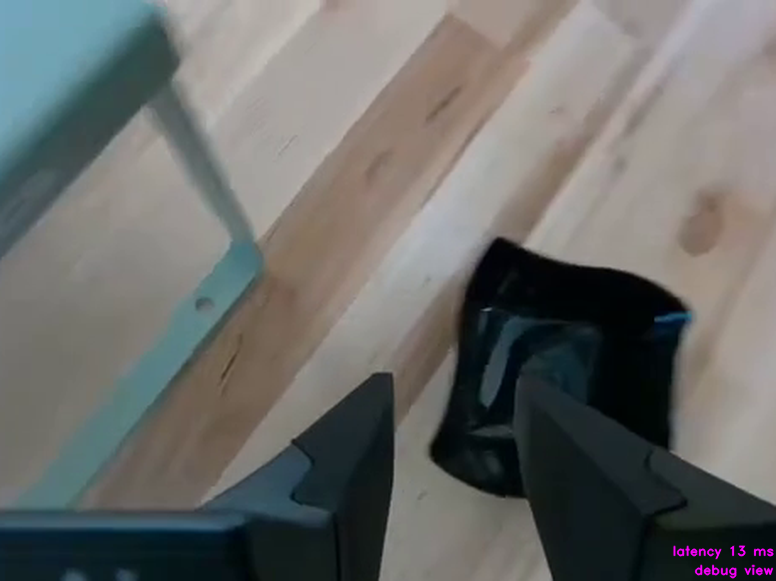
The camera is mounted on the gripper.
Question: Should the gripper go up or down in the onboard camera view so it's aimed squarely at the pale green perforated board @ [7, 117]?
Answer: Go up.

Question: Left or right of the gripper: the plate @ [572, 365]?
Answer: From what I can see, right.

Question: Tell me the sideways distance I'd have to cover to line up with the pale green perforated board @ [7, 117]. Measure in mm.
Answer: Estimate: 57mm to the left.

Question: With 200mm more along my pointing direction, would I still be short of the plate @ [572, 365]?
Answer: no

